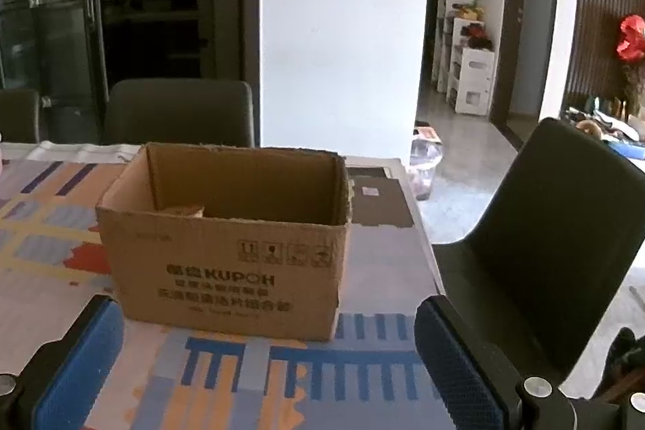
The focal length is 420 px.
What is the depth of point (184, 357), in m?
0.387
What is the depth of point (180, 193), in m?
0.504
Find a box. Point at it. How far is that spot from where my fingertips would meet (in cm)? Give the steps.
Where the fingertips would meet: pixel (273, 296), depth ≈ 12.9 cm
Box: pixel (253, 266), depth ≈ 36.1 cm
Ahead = object depth - fingertip depth = 36.1 - 12.9 = 23.2 cm
Right of the fingertips ≈ -1.5 cm
Down from the fingertips ≈ 3.8 cm
Total distance = √(ahead² + right² + down²) = √(23.2² + (-1.5)² + 3.8²) = 23.6 cm
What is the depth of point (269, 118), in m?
1.587
